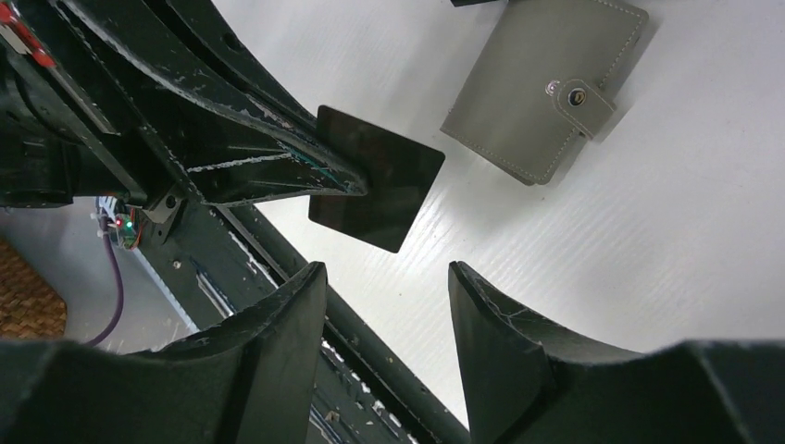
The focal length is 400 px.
Prompt: Camera view: the grey fold-over wallet left or right of the gripper?
Response: right

Prompt: Sighting down the gripper, is the thin credit card within 5 cm of that line? Return a boolean.
Response: True

Prompt: Distance of the grey fold-over wallet from the lens? Give it in centimetres. No need to be exact. Leave out the unit.
Response: 24

Prompt: Would the thin credit card remain out ahead of the end effector after it moves 9 cm forward? Return a boolean.
Response: False

